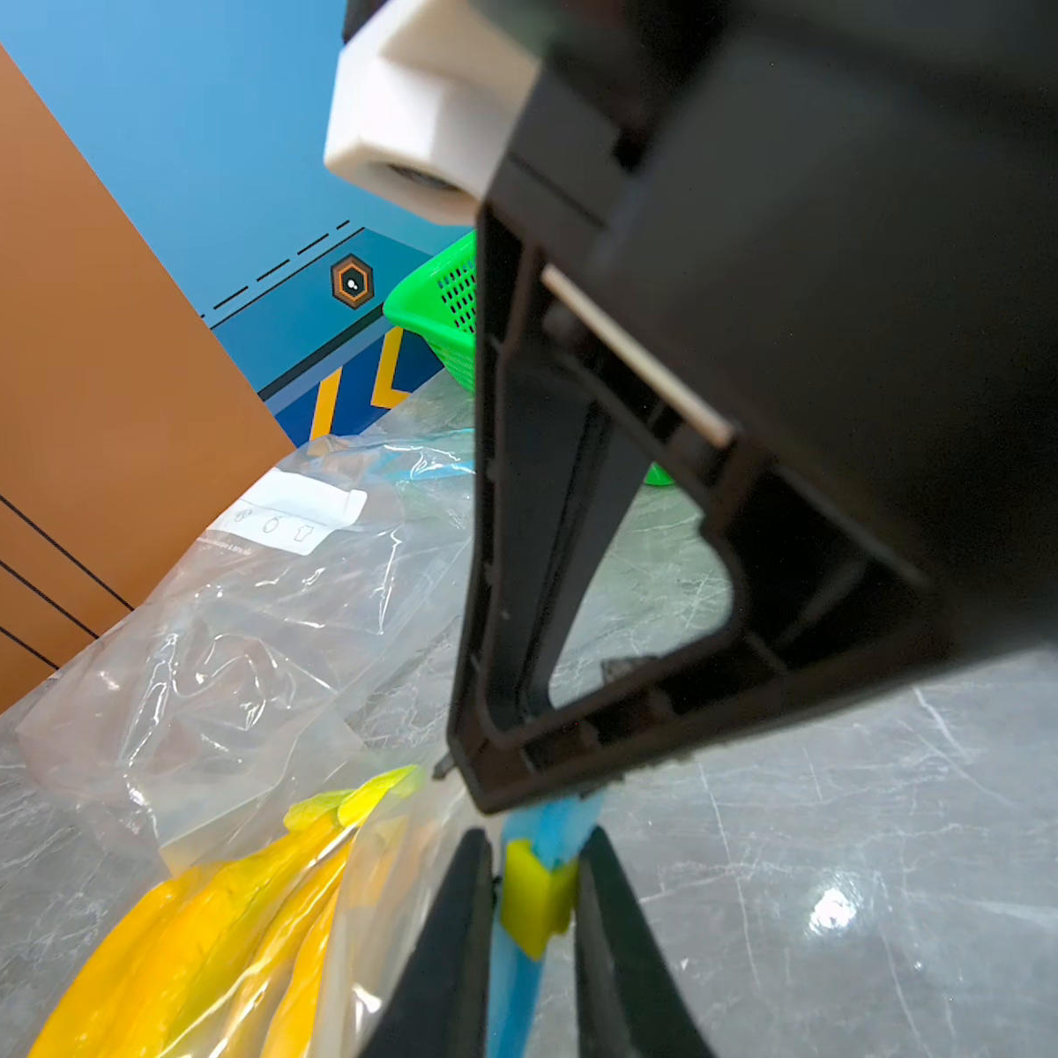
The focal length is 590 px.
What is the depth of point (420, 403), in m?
0.591
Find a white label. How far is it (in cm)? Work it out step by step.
Position in the image: (293, 509)
Endpoints: (278, 549), (297, 474)
Size in the image = √((297 - 278)² + (549 - 474)²) = 77 px
True size ≈ 5.1 cm
Depth = focal length · true size / size in the image = 590 · 5.1 / 77 = 39.1 cm
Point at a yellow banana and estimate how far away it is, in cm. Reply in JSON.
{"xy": [145, 916], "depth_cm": 23.9}
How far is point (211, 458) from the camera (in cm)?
55.0
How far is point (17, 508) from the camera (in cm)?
47.5
